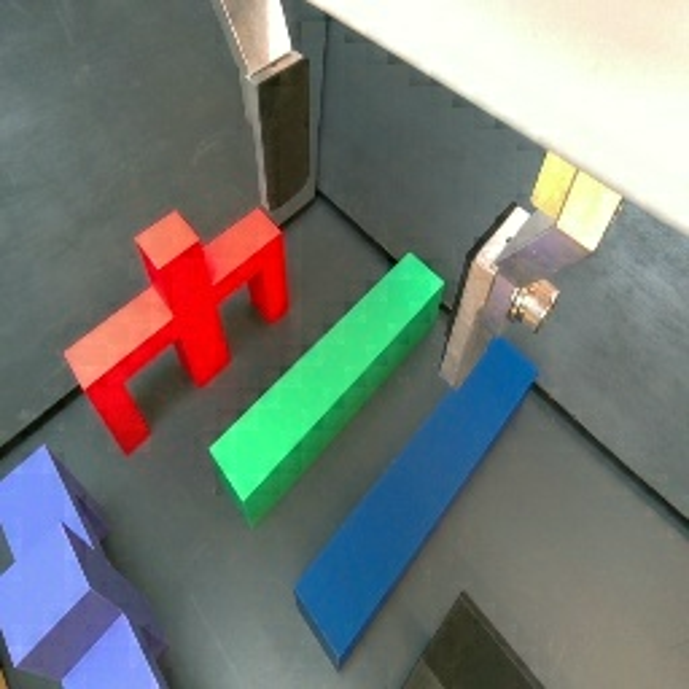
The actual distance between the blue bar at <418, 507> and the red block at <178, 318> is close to 18.0 cm.
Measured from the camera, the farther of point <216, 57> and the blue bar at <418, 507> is point <216, 57>.
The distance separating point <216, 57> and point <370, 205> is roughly 17.0 cm.
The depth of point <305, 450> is 28.6 cm.
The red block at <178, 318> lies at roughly 28.4 cm from the camera.
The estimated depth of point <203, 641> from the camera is 25.0 cm.
